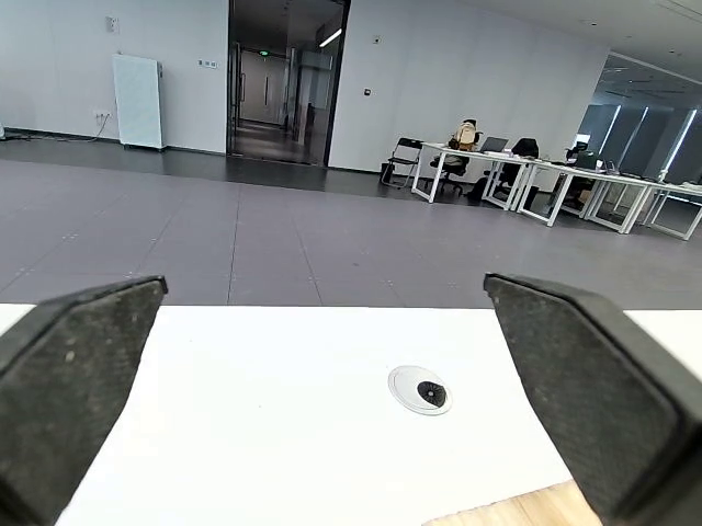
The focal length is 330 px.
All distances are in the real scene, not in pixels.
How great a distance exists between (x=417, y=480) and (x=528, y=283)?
0.746ft

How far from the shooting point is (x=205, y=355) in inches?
12.67

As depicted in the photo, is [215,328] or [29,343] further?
[215,328]

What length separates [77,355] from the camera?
0.213 feet

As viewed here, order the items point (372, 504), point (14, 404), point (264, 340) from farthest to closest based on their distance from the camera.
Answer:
point (264, 340) > point (372, 504) > point (14, 404)

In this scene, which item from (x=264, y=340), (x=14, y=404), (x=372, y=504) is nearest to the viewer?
(x=14, y=404)

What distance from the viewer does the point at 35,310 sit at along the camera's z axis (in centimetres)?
6.4

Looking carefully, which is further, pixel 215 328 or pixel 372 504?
pixel 215 328

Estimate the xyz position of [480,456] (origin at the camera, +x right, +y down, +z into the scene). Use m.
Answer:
(0.111, 0.151, 0.277)

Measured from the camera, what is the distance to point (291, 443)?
25.6cm

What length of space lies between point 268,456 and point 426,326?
10.42 inches

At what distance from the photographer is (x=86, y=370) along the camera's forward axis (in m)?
0.07

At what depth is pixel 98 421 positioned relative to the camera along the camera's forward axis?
0.07 meters

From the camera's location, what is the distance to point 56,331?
6.1cm

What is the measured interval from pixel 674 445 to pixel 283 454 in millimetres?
244

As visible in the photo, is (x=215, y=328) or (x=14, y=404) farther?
(x=215, y=328)

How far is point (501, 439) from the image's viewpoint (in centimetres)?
29.4

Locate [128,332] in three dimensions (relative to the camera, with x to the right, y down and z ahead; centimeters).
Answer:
(-5.2, 1.4, 8.0)

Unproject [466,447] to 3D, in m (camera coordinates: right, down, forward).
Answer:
(0.101, 0.146, 0.281)

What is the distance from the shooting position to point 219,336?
0.35 meters

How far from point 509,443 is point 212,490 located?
9.57 inches

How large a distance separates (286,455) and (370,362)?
134 millimetres

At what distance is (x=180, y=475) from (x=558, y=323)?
251 millimetres
